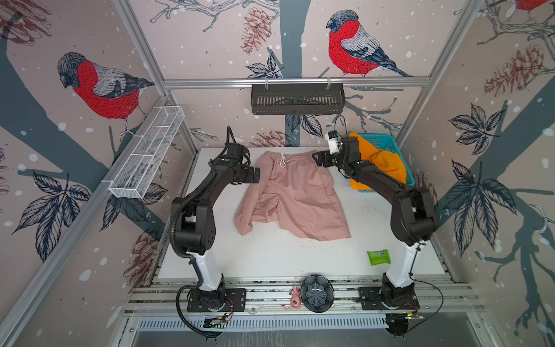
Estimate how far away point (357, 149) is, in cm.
75.3
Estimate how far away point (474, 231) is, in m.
0.737
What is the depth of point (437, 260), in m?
0.837
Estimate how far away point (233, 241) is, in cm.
89.2
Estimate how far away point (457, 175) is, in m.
0.801
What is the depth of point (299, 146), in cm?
125.8
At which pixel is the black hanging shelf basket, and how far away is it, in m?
(327, 99), 0.955 m
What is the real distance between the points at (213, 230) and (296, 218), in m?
0.457
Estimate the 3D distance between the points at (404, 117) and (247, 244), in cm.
100.9
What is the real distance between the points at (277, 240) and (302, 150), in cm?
54.1
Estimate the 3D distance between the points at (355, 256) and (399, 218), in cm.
40.3
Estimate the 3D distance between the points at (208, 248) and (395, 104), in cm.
105.2
